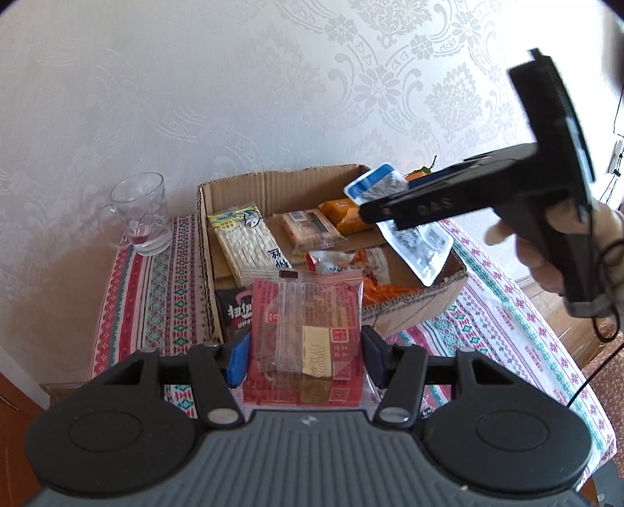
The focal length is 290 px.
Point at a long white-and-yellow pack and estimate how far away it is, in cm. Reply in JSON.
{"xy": [246, 242], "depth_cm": 33.9}
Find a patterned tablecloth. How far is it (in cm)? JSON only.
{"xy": [156, 296], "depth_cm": 31.4}
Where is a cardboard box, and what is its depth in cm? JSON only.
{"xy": [413, 308], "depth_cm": 25.6}
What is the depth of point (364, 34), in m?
0.325
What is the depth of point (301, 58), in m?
0.332
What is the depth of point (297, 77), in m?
0.349
